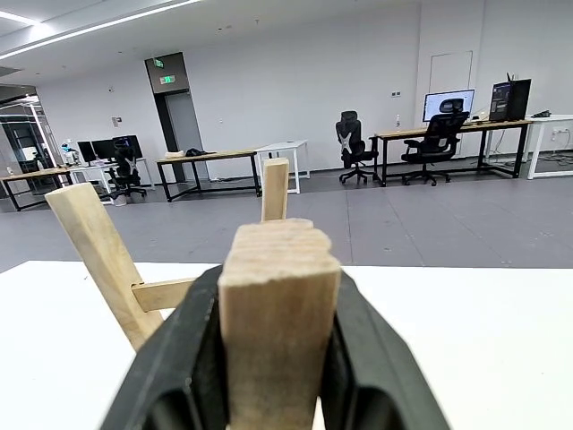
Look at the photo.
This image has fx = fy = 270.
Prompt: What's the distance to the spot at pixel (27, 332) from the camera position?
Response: 403 mm

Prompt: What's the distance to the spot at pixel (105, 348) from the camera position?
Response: 354 mm

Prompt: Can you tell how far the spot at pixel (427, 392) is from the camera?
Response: 53 mm

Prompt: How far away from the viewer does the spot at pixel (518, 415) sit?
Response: 228 mm

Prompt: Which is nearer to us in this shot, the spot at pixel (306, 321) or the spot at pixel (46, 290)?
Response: The spot at pixel (306, 321)

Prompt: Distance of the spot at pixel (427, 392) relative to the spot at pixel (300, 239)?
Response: 44 mm

